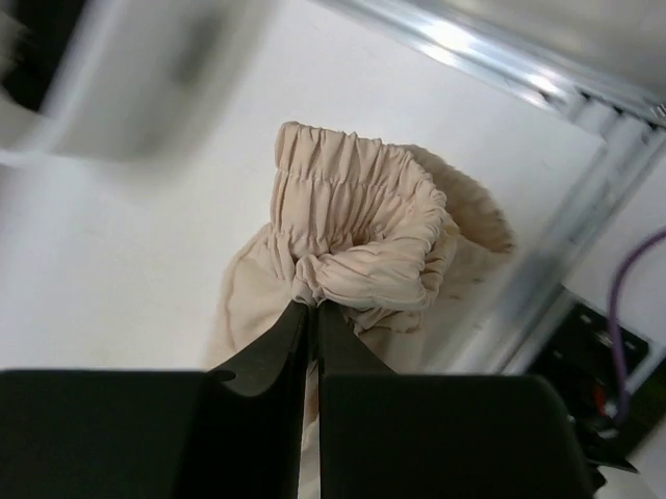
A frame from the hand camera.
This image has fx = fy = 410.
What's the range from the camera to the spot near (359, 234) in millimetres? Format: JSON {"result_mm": 144}
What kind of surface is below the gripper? a plain white surface
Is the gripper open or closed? closed, or nearly so
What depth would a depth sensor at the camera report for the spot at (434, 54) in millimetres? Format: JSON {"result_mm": 389}
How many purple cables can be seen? one
